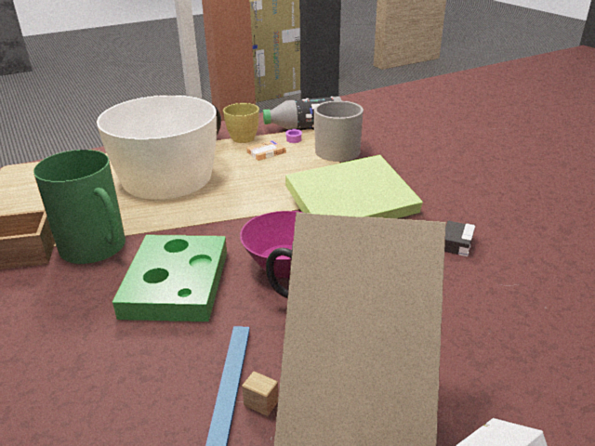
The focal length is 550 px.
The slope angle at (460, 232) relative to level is 0°.
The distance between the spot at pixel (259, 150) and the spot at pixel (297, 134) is 0.109 m.
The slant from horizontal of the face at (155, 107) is 86°.
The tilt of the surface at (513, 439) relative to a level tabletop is 34°.
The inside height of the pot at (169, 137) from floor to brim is 0.115 m.
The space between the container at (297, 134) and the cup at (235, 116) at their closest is 0.058 m.
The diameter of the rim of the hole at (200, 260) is 0.031 m.
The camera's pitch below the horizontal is 32°.
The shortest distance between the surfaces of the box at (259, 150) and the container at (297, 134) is 0.029 m.
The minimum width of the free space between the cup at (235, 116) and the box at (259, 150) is 0.036 m.
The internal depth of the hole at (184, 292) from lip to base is 0.010 m.
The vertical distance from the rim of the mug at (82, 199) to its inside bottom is 0.127 m.
